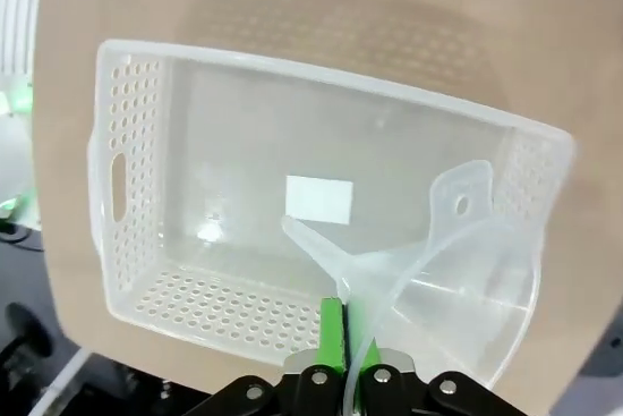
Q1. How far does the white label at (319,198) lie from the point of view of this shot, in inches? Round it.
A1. 12 inches

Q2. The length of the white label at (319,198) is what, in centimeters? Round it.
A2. 5 centimeters

